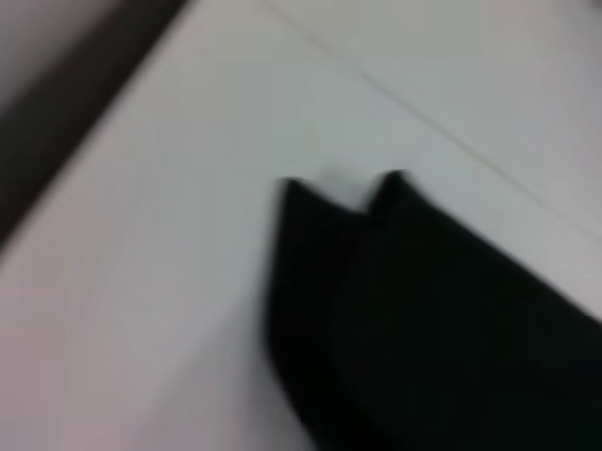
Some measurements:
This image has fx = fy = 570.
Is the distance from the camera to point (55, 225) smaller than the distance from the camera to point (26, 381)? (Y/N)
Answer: N
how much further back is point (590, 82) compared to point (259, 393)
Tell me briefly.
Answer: Point (590, 82) is more remote from the camera than point (259, 393) by 465 mm.
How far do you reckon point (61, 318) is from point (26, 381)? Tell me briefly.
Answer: A straight line from point (61, 318) to point (26, 381) would be 26 mm long.
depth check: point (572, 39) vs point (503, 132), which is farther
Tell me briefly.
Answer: Measured from the camera, the farther of point (572, 39) and point (503, 132) is point (572, 39).
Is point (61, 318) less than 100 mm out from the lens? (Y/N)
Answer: N
